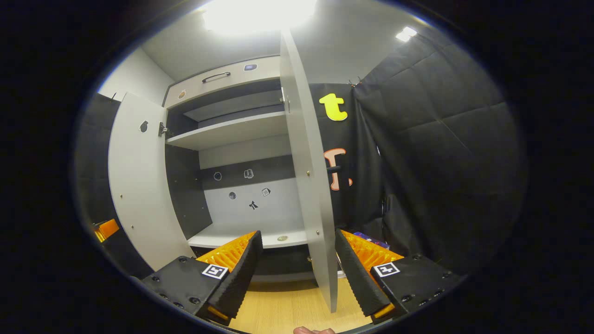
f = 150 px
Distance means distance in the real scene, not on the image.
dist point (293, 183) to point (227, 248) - 564 mm
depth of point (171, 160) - 400 mm
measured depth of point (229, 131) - 445 mm
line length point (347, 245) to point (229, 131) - 485 mm
